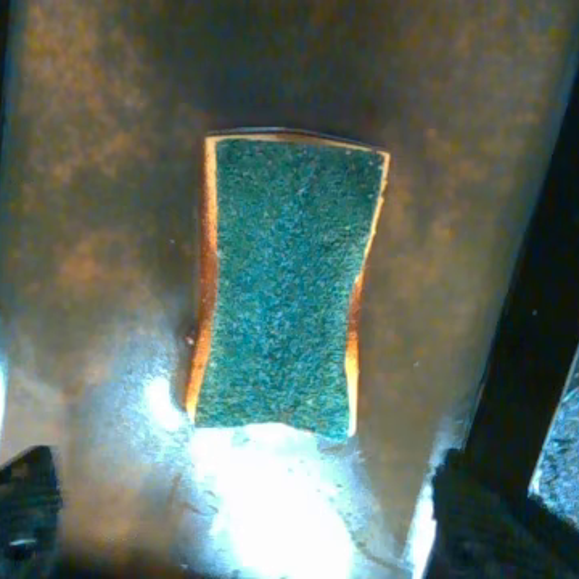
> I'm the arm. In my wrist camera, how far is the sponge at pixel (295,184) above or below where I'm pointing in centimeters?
Up by 3.5 centimeters.
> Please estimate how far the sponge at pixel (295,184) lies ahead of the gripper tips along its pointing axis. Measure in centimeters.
Approximately 7.1 centimeters.
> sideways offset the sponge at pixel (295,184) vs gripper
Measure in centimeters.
Right by 1.4 centimeters.
